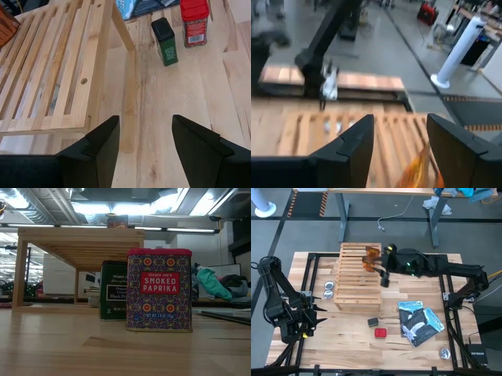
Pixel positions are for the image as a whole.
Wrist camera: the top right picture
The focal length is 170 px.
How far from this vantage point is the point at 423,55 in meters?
2.933

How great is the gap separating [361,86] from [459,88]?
6.944 feet

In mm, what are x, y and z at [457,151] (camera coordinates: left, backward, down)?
(-34, -69, 24)

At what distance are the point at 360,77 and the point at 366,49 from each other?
183.5 cm

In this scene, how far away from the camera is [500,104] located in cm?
242.4

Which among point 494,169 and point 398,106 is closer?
point 494,169

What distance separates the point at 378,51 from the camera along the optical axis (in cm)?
259.4

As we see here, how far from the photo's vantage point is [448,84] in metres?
2.403

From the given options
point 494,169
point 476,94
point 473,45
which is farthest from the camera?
point 473,45

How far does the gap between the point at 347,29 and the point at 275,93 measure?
2.169m

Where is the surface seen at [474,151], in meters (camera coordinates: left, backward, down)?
(-0.036, -0.059, 0.021)

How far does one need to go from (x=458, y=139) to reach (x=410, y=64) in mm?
2597

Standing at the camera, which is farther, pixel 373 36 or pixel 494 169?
pixel 373 36

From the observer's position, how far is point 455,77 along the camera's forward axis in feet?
8.733

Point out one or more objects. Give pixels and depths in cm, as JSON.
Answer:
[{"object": "packets", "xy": [420, 167], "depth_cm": 24.1}]

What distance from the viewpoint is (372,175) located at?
0.974 feet

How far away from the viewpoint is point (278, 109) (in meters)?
0.546

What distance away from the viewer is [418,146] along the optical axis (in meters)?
0.370
